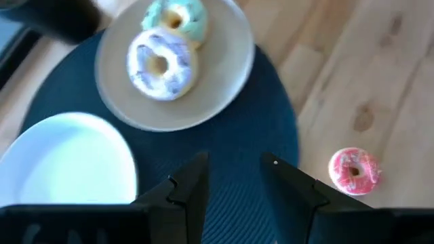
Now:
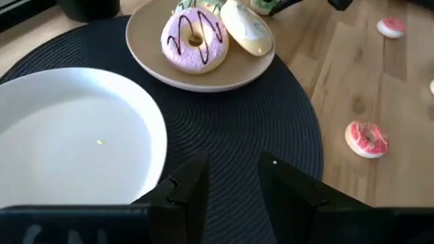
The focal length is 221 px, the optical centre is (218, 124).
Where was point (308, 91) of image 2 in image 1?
[298, 103]
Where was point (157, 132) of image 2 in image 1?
[131, 173]
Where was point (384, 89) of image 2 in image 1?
[414, 87]
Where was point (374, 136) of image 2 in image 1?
[364, 169]
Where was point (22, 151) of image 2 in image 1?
[46, 184]
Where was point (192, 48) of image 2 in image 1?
[159, 79]
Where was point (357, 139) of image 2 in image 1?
[337, 176]
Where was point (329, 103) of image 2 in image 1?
[323, 118]
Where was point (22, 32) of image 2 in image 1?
[31, 65]
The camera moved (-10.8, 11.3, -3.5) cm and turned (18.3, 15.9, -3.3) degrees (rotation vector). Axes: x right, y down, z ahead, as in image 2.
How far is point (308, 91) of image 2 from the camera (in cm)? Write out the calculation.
Same point in image 1: (298, 103)
Lens distortion: small
With the camera's turn undone = (298, 103) rotated by (-18.3, -15.9, 3.3) degrees = (233, 177)
Parallax in y = 177 − 91 = 86 px
Pixels from centre = 177 − 124 = 53 px
Depth = (focal length × move down − pixels from centre × move ahead) ÷ parallax = (221 × 11.3 − 53 × (-3.5)) ÷ 86 = (2497.3 − (-185.5)) ÷ 86 = 2682.8 ÷ 86 = 31.2 cm
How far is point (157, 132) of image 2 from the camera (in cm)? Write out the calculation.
Same point in image 1: (131, 173)
Lens distortion: small
With the camera's turn undone = (131, 173) rotated by (-18.3, -15.9, 3.3) degrees = (21, 265)
Parallax in x = 21 − 157 = -136 px
Pixels from centre = 21 − 218 = -197 px
Depth = (focal length × move right − pixels from centre × move ahead) ÷ parallax = (221 × (-10.8) − (-197) × (-3.5)) ÷ (-136) = (-2386.8 − 689.5) ÷ (-136) = -3076.3 ÷ (-136) = 22.6 cm
